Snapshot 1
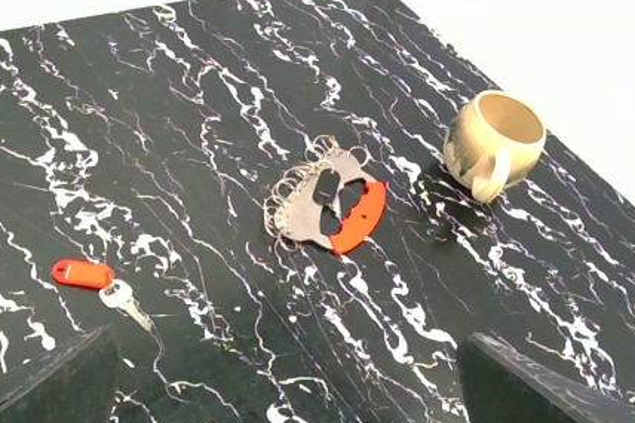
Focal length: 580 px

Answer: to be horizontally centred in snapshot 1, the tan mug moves left.
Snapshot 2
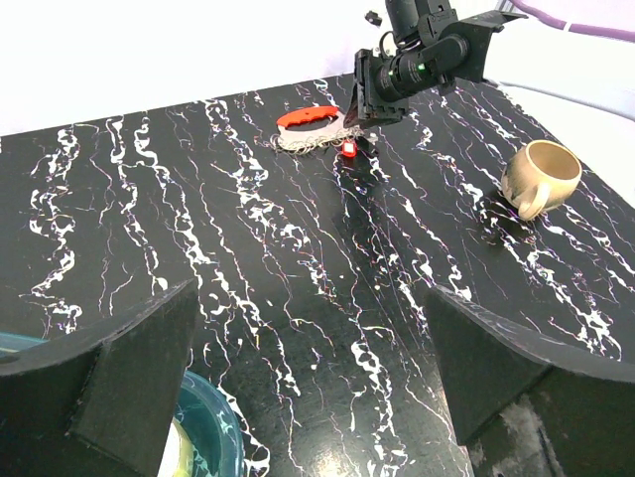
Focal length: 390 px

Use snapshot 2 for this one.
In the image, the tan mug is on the right.
